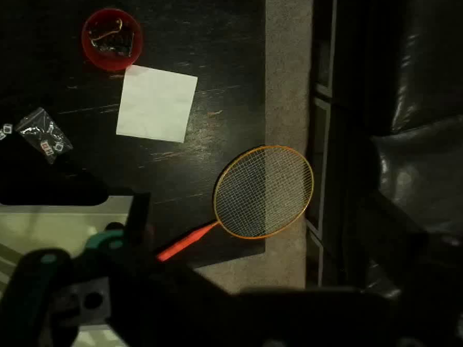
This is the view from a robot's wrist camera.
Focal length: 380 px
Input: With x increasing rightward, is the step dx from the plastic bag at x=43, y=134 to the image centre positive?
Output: Yes.
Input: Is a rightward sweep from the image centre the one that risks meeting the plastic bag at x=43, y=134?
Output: No.
